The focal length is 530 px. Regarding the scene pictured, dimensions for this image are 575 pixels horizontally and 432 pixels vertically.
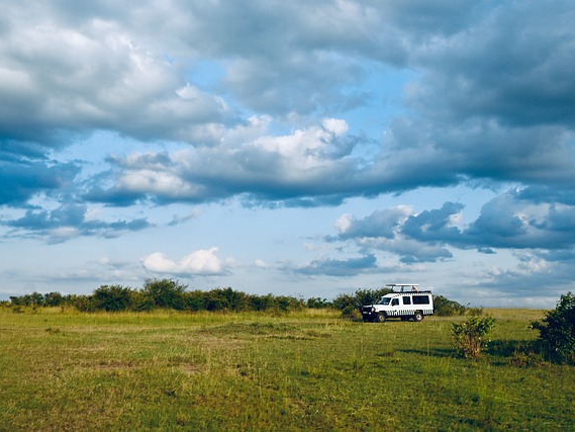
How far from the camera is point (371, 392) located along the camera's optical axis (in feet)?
44.6

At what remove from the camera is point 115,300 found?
183 feet

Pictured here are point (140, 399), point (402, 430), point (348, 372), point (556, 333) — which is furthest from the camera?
point (556, 333)

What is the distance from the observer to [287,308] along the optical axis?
5881 cm

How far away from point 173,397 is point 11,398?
383 cm

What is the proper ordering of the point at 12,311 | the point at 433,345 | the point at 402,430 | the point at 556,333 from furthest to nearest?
the point at 12,311 > the point at 433,345 > the point at 556,333 > the point at 402,430

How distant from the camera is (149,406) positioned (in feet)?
40.0

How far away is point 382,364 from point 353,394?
14.2ft

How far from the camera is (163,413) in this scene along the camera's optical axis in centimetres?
1173

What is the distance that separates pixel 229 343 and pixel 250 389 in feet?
39.3

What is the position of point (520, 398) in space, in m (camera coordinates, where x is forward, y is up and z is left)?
(13.12, -4.49, -5.75)

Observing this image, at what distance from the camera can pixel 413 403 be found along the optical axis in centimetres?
1256

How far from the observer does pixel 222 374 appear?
1585 cm

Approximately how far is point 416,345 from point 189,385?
13.0 m

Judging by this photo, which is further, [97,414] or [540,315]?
[540,315]

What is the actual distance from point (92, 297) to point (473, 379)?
49.8 meters

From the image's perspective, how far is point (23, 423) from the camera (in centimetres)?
1094

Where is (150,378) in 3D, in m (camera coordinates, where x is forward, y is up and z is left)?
(15.17, -4.63, 3.91)

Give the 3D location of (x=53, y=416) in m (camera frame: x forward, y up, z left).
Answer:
(11.44, -4.29, 5.03)

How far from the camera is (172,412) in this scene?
38.7 ft

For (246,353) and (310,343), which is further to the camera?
(310,343)

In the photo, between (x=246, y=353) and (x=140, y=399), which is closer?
(x=140, y=399)

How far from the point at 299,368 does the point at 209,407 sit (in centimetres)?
516
